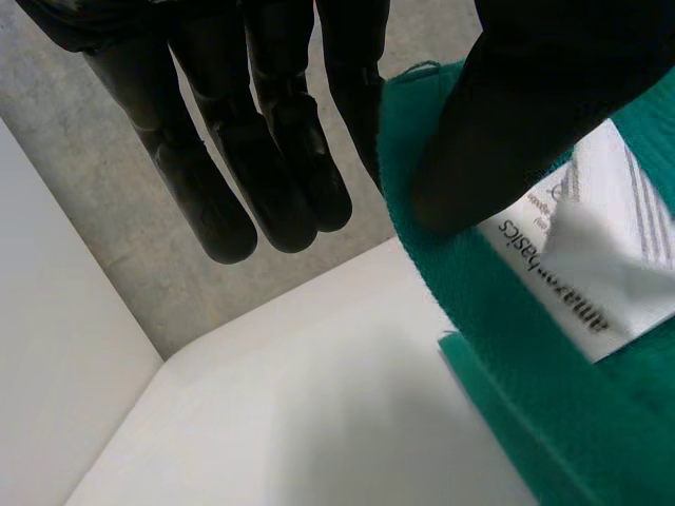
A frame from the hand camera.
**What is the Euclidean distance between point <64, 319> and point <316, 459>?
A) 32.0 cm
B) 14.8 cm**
A

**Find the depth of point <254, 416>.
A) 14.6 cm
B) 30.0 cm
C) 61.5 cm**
B

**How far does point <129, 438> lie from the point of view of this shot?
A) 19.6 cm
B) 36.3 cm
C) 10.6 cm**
B

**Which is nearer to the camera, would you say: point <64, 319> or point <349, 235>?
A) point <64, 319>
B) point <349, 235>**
A

